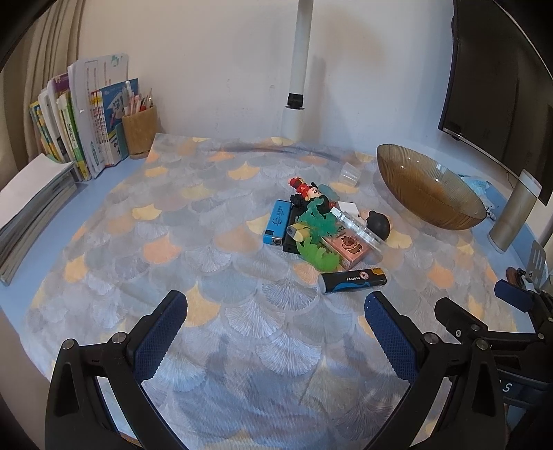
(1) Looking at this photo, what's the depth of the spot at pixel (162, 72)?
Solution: Roughly 37.5 cm
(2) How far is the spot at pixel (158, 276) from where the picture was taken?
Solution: Roughly 20.7 cm
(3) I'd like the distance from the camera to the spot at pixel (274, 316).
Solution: Roughly 18.9 cm
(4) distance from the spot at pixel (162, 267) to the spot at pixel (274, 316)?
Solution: Roughly 13.6 cm
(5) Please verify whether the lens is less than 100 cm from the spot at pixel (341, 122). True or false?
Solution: True
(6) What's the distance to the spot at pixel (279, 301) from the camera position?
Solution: Roughly 20.2 cm
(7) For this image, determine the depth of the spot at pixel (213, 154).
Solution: Roughly 42.7 cm
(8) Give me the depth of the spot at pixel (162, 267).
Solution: Roughly 21.6 cm
